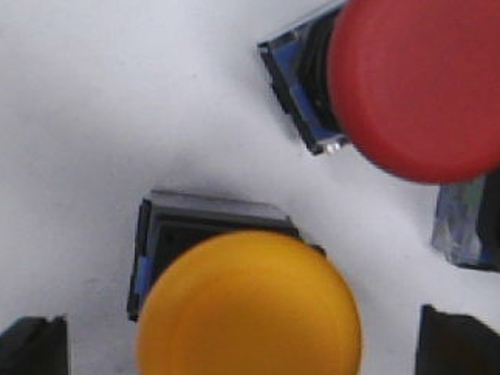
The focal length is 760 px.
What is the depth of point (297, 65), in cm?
16.5
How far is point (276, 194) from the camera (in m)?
0.20
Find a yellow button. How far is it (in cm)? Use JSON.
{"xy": [248, 341], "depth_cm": 12.5}
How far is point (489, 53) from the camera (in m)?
0.12
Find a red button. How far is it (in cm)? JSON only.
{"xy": [441, 62], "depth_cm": 12.4}
